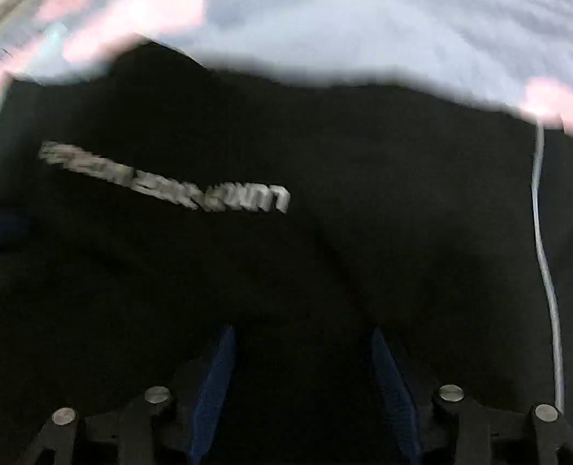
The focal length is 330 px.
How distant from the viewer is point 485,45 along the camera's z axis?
236mm

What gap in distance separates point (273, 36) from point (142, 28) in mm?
182

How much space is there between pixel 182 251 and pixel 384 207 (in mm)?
89

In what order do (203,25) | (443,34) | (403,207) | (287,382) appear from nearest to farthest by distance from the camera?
(287,382)
(403,207)
(443,34)
(203,25)

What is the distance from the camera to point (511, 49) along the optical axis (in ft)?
0.76

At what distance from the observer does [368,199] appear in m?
0.14

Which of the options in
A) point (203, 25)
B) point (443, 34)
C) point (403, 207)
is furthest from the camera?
point (203, 25)

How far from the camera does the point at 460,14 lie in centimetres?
25.9

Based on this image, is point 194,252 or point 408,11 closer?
point 194,252

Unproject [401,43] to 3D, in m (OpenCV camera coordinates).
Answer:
(0.097, -0.165, 0.241)

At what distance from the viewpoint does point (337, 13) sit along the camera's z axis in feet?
0.90

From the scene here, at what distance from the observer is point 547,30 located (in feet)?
0.78

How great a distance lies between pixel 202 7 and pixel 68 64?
192 mm

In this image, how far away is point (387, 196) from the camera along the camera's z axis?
0.14 m

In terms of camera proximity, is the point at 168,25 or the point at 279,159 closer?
the point at 279,159

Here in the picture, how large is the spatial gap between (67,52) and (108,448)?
51.3 centimetres

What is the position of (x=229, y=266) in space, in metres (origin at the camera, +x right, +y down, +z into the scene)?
(-0.023, 0.014, 0.135)

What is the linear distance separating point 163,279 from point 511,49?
1.141 ft

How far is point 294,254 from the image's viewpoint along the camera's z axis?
13.5cm

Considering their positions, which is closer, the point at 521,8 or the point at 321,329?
the point at 321,329

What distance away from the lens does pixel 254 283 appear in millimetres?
132

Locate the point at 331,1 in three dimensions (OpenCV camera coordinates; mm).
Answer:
(44, -246, 288)
